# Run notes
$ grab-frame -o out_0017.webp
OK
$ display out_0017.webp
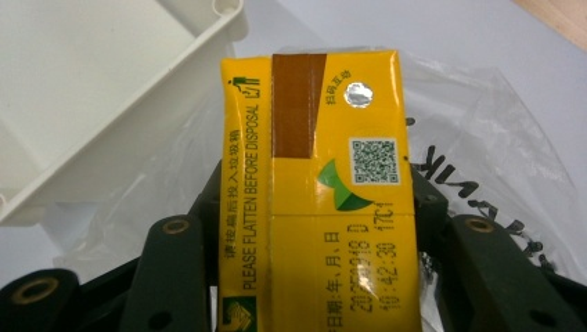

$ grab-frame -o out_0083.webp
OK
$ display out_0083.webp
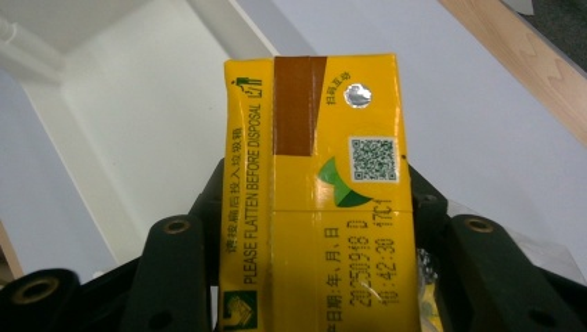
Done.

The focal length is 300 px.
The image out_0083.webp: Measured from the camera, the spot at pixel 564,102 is 0.29 meters away.
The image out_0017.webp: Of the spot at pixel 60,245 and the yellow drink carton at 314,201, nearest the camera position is the yellow drink carton at 314,201.
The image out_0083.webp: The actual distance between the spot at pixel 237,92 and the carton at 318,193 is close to 0.03 meters.
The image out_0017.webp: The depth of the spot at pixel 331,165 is 0.07 meters.
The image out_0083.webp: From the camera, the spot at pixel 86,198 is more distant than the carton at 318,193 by 0.19 meters.
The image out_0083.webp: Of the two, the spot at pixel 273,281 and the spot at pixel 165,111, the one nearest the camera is the spot at pixel 273,281.
